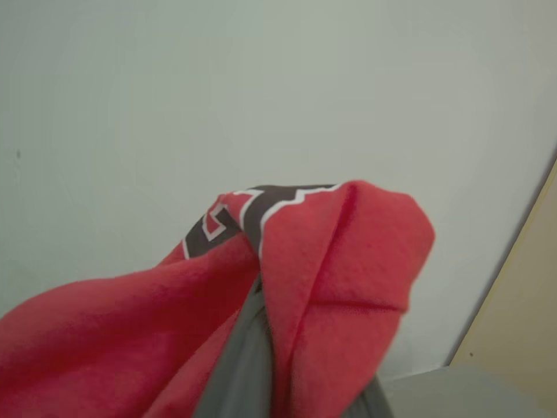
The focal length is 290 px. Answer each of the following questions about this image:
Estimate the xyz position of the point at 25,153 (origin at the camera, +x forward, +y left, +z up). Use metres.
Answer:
(0.356, 0.304, 0.067)

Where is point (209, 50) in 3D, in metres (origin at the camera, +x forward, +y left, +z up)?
(0.394, 0.091, 0.208)

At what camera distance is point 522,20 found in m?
0.535

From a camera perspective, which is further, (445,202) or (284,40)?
(445,202)

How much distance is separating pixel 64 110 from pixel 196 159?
6.32 inches

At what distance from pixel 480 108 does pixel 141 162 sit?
0.660 metres

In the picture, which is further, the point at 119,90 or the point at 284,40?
the point at 284,40

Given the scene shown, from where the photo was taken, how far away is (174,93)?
0.395m

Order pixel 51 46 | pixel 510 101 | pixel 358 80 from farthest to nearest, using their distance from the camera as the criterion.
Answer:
1. pixel 510 101
2. pixel 358 80
3. pixel 51 46

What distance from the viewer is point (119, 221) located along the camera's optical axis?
414 mm

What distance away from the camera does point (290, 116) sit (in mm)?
455

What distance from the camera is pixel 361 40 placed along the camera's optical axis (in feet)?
1.500

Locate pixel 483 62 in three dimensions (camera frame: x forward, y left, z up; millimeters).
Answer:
(543, -408, 294)

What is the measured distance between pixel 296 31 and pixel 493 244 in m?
0.751

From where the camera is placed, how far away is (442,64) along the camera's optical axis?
50.8 cm

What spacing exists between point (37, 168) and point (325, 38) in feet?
1.407

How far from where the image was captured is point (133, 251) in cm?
43.1

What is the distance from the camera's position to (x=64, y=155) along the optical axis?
0.371 metres

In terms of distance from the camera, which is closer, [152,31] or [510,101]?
[152,31]

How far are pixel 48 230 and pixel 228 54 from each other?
1.100ft

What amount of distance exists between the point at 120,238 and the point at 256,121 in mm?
260

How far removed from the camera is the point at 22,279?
1.276 ft

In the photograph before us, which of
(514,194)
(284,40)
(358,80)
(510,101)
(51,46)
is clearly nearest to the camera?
(51,46)
